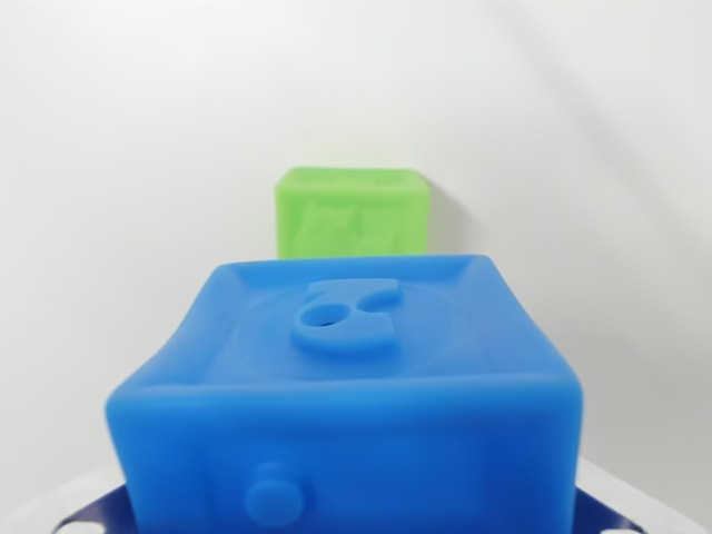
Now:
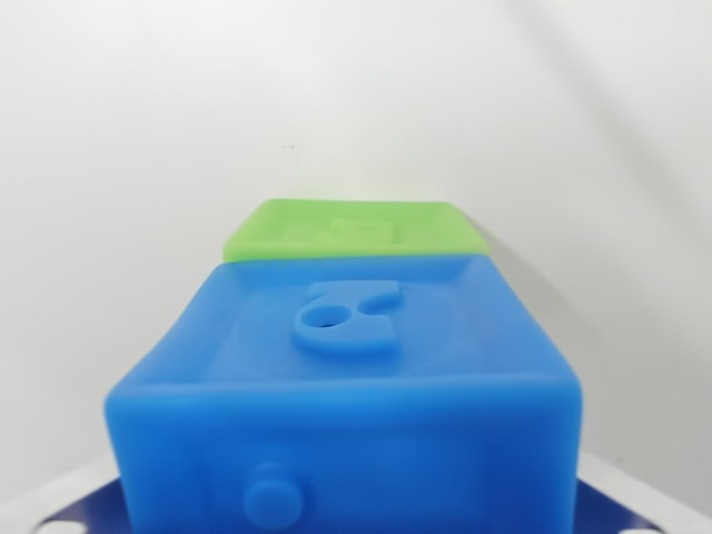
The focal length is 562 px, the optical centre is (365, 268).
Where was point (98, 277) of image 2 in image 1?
[179, 220]
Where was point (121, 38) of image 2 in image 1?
[200, 62]
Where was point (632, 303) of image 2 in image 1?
[537, 237]
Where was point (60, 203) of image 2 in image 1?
[156, 169]
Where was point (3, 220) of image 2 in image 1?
[118, 181]
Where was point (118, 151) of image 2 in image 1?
[196, 135]
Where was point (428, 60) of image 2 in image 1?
[398, 76]
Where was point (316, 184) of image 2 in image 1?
[325, 157]
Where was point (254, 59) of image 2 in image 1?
[285, 75]
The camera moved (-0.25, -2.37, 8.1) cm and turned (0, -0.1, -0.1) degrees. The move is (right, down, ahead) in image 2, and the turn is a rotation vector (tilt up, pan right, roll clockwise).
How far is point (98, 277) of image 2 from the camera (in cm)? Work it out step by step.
Match in image 1: (179, 220)
Lens distortion: small
Corrected for the turn = (179, 220) rotated by (0, 0.1, 0.1) degrees = (180, 220)
Disparity in x = 180 - 98 = 82 px
Pixels from centre = 180 - 365 = -185 px
Depth = (focal length × move right - pixels from centre × move ahead) / disparity = (562 × (-0.25) - (-185) × 8.1) / 82 = (-140.5 - (-1498.5)) / 82 = 1358 / 82 = 16.6 cm
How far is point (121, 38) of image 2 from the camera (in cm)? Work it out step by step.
Match in image 1: (200, 62)
Lens distortion: small
Corrected for the turn = (200, 62) rotated by (0, 0.1, 0.1) degrees = (201, 62)
Disparity in x = 201 - 121 = 80 px
Pixels from centre = 201 - 365 = -164 px
Depth = (focal length × move right - pixels from centre × move ahead) / disparity = (562 × (-0.25) - (-164) × 8.1) / 80 = (-140.5 - (-1328.4)) / 80 = 1187.9 / 80 = 14.8 cm
